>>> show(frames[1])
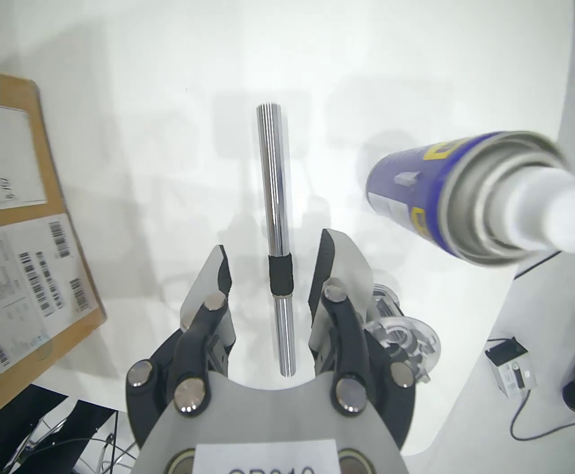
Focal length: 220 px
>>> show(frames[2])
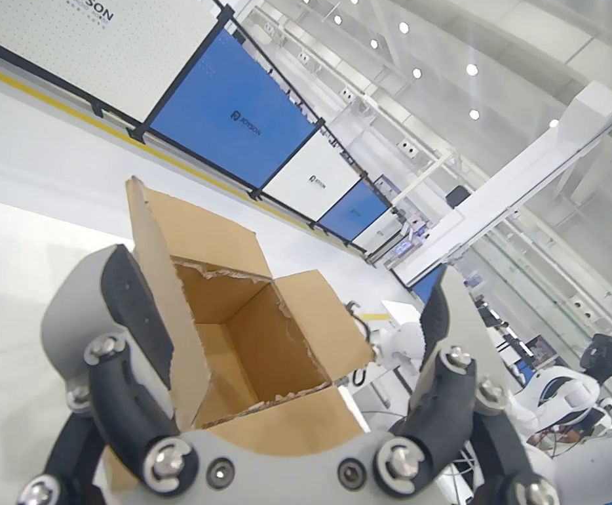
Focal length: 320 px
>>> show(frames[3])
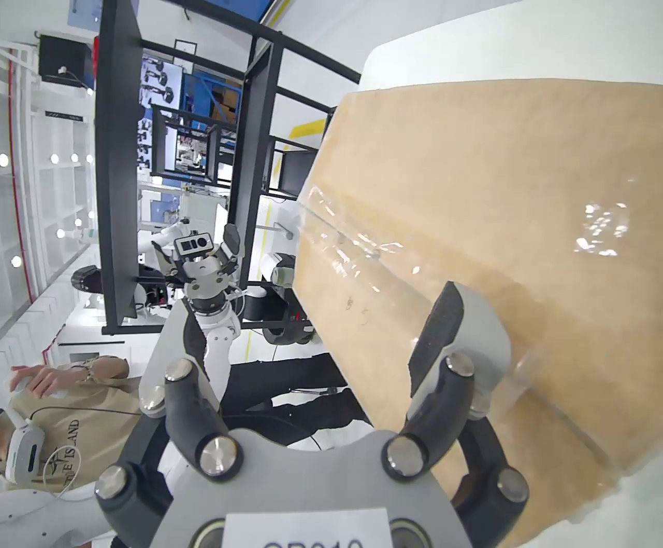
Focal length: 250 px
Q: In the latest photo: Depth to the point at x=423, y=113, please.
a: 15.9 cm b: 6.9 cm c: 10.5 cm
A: a
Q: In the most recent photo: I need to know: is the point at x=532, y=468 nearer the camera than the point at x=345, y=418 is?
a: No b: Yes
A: b
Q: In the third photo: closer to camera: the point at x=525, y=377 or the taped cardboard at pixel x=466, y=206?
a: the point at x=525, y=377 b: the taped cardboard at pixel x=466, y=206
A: a
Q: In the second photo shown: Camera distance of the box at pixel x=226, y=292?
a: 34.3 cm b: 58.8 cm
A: b
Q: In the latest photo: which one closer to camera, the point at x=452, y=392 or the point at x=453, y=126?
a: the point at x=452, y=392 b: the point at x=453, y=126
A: a
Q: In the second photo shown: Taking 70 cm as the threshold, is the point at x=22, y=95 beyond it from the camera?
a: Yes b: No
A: a
